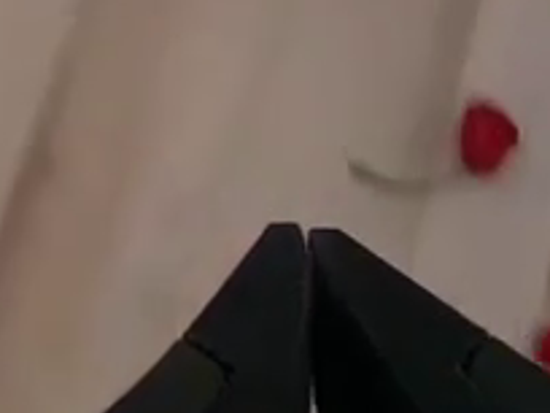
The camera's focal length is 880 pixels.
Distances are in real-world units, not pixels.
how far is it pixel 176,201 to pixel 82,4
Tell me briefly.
About 3.2 inches, straight-line.

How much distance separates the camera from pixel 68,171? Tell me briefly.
The depth is 12.1 inches.

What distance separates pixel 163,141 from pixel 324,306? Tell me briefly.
About 9.1 inches apart.

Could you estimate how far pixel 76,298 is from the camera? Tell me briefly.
11.9 inches, roughly.

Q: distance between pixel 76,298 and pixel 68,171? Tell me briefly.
That's roughly 1.8 inches.

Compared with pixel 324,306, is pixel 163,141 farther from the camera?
Yes.

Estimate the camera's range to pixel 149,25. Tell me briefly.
About 12.5 inches.

